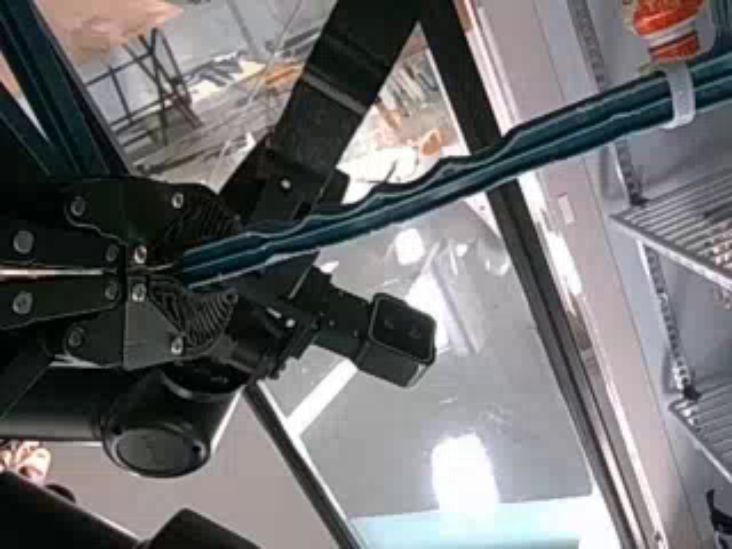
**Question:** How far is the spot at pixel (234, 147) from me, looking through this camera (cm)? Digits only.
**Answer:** 66

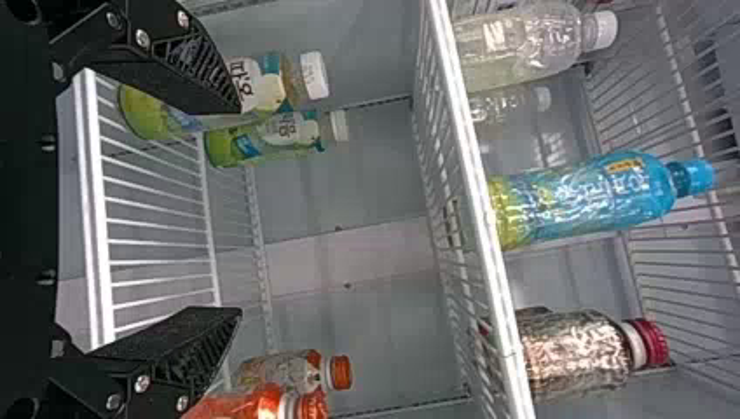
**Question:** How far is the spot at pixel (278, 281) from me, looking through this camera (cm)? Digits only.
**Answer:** 60

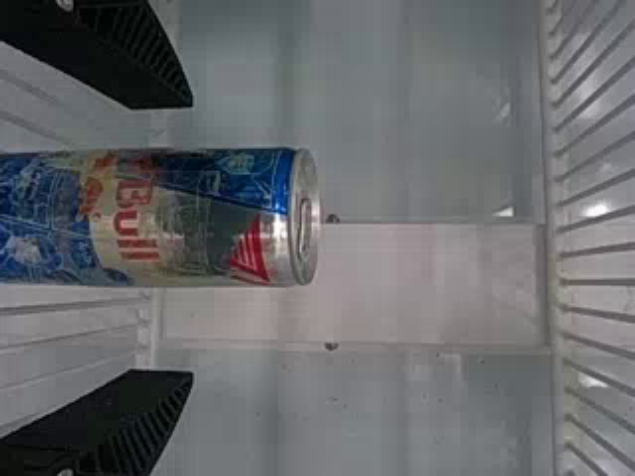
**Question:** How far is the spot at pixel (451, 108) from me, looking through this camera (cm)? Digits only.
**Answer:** 31

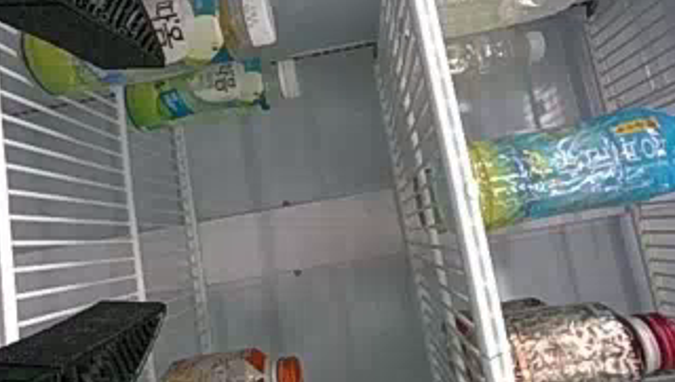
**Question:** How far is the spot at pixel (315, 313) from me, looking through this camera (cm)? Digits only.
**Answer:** 60

